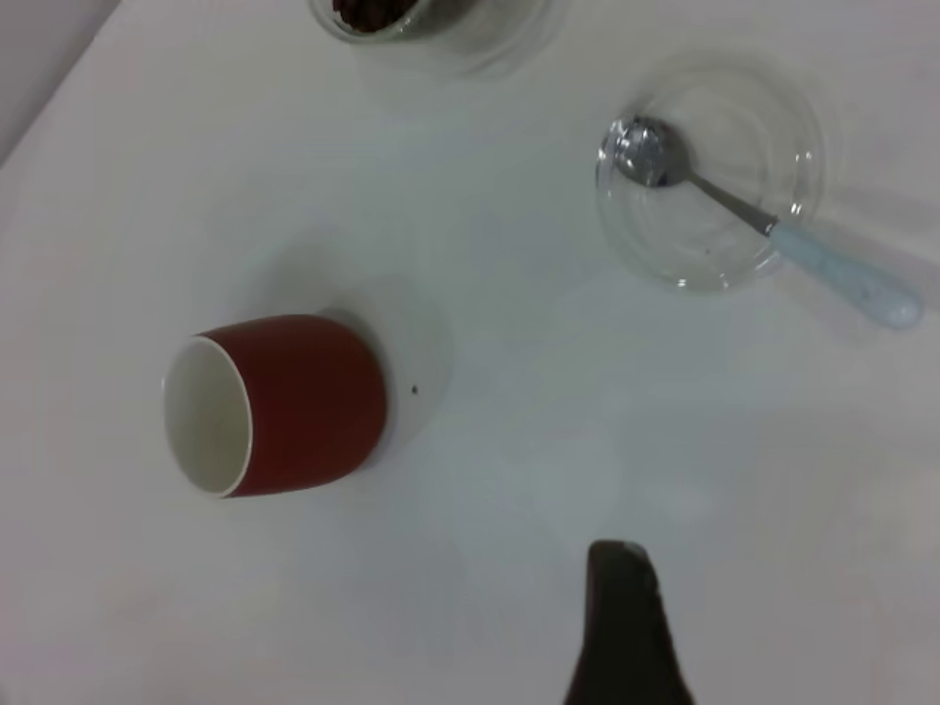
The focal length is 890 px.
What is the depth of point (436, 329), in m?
0.452
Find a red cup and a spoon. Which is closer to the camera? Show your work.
Red cup: at (275, 404), depth: about 42.1 cm
Spoon: at (651, 154), depth: about 35.9 cm
Compare the depths: 35.9 < 42.1
Answer: spoon
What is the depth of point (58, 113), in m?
0.686
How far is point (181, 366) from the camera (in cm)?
45.3
